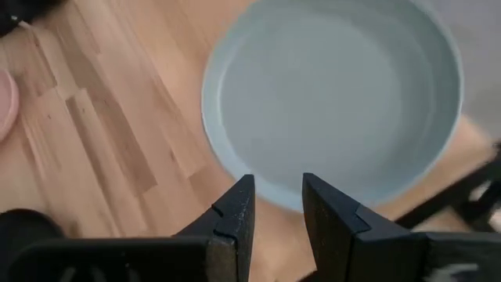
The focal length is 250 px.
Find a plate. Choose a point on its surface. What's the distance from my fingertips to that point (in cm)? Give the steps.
Where the fingertips would meet: at (279, 185), depth ≈ 10.9 cm
Plate: at (337, 93), depth ≈ 20.8 cm
Forward = object depth - fingertip depth = 20.8 - 10.9 = 9.9 cm
Right of the fingertips ≈ 5.6 cm
Down from the fingertips ≈ -5.8 cm
Straight-line distance = √(forward² + right² + down²) = √(9.9² + 5.6² + (-5.8)²) = 12.8 cm
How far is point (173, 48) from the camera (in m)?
0.262
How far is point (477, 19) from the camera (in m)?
1.093
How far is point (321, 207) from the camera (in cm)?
8.0
